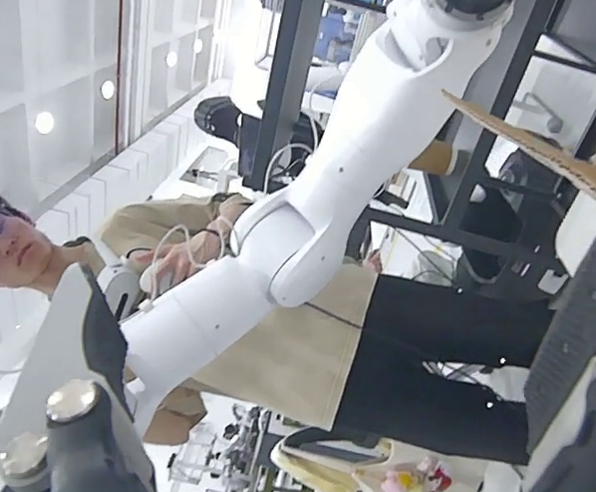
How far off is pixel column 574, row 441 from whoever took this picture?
About 6.7 cm.

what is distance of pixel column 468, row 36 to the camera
About 36.6 cm.

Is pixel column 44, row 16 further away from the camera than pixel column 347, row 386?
Yes.

